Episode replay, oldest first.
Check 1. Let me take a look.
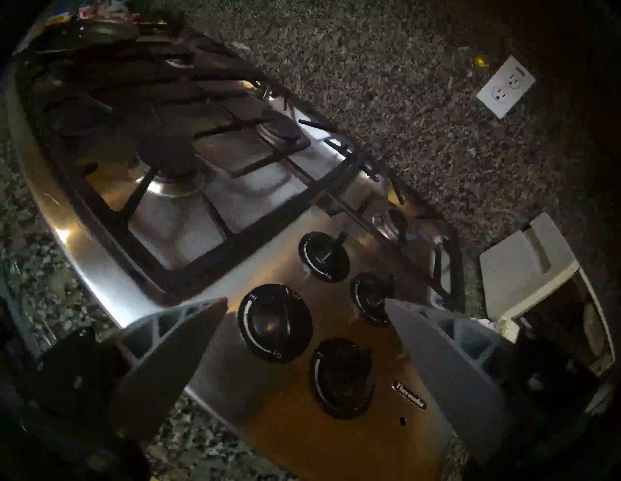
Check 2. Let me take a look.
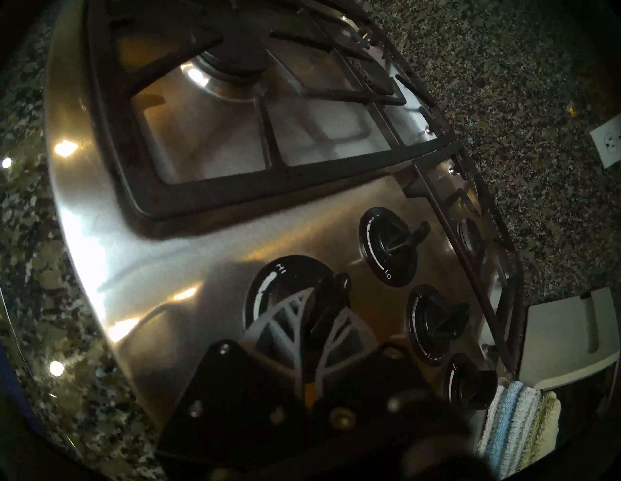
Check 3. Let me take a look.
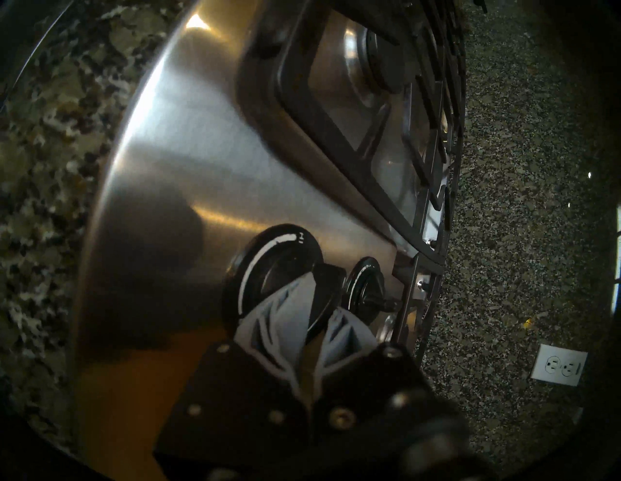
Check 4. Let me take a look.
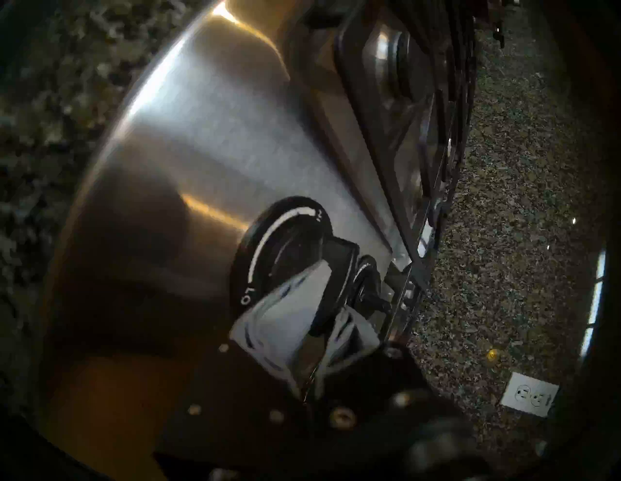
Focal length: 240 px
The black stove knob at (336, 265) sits 4.4 inches from the camera.
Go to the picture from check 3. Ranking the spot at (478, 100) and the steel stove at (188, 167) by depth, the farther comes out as the spot at (478, 100).
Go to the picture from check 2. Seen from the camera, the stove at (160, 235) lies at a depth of 4.1 inches.
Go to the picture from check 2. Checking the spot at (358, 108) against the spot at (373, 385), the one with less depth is the spot at (373, 385).
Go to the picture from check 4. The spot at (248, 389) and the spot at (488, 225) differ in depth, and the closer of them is the spot at (248, 389).
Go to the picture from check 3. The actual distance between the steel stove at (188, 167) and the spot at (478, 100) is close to 28.3 inches.
